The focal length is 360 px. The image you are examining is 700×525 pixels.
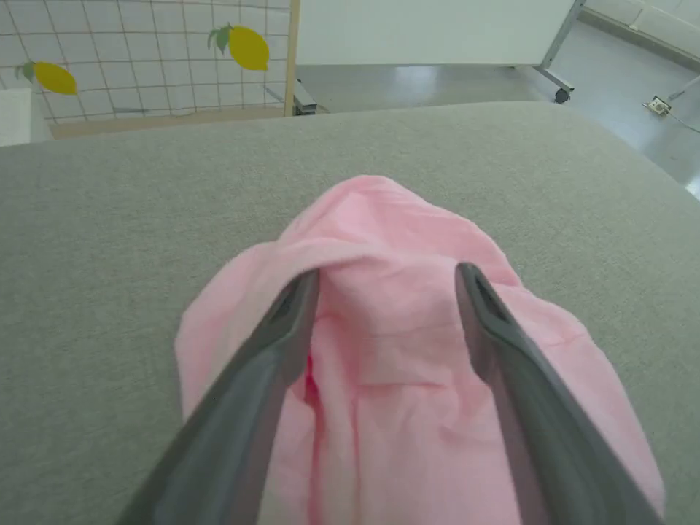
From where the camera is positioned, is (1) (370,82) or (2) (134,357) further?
(1) (370,82)

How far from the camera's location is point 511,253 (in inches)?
10.11

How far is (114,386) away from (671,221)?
0.490 meters

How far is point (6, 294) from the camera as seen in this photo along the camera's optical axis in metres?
0.172

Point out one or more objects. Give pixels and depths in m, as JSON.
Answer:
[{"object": "garment", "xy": [380, 218], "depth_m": 0.208}]

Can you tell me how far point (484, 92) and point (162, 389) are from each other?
145.6 centimetres

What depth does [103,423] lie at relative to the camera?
0.148 m

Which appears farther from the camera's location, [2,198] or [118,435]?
[2,198]

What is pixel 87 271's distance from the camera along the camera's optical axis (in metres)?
0.187

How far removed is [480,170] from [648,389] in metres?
0.211

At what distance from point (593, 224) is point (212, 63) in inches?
28.38

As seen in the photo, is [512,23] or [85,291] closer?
[85,291]

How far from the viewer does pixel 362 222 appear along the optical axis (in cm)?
20.0

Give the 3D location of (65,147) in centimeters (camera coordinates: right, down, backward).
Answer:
(-19.4, -7.8, -24.5)

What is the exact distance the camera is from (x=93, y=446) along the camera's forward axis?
0.468ft

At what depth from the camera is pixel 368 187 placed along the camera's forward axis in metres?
0.211

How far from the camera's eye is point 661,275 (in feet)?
0.927

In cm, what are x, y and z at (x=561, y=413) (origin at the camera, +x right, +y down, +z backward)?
(3.8, 2.7, -6.3)
